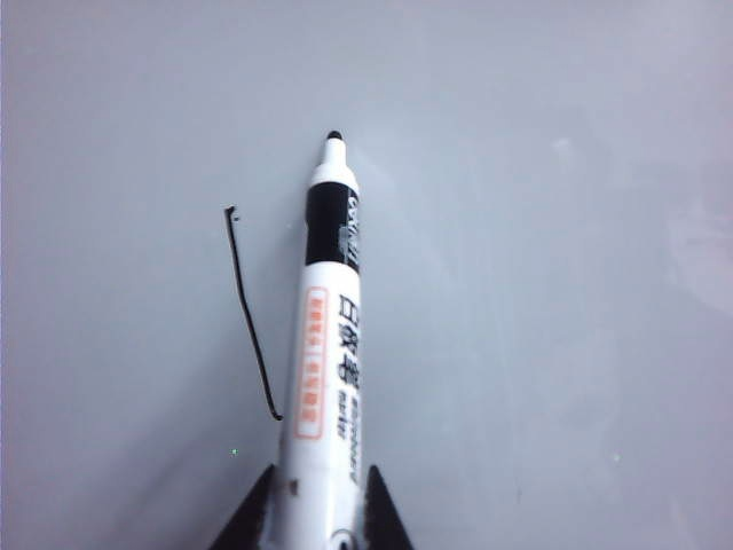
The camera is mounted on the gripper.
Pixel (375, 527) has a depth from the camera of 8.0 cm.
The camera is separated from pixel (274, 512) by 8.4 cm.
